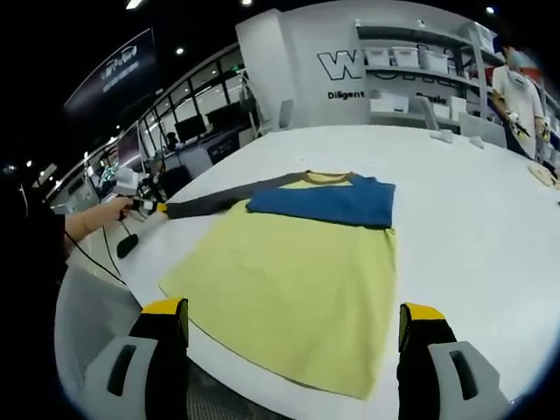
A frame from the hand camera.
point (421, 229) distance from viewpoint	25 centimetres
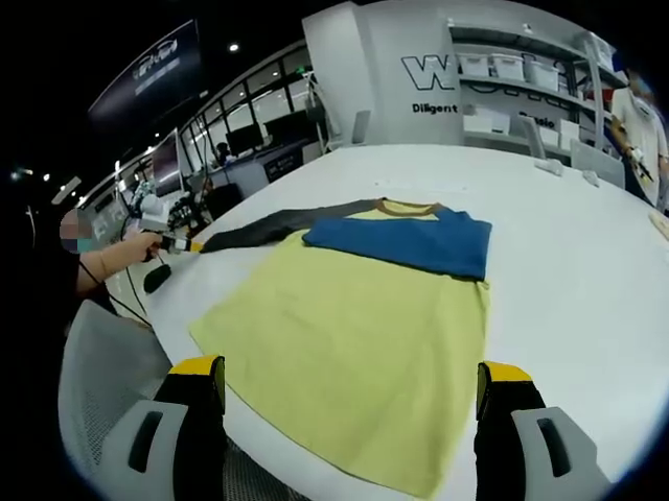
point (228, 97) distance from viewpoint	323 centimetres
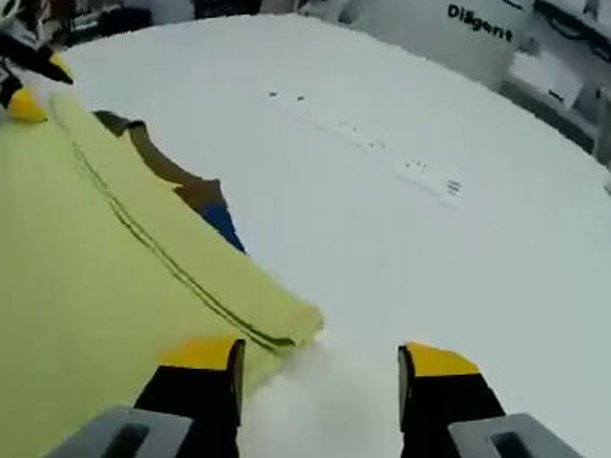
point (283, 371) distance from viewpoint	14 centimetres
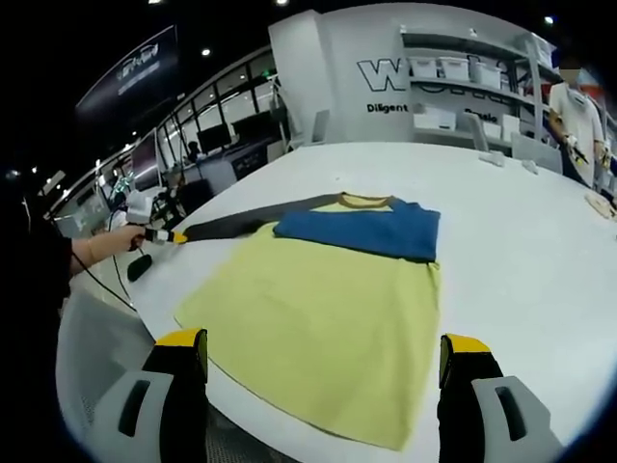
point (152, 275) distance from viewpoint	37 centimetres
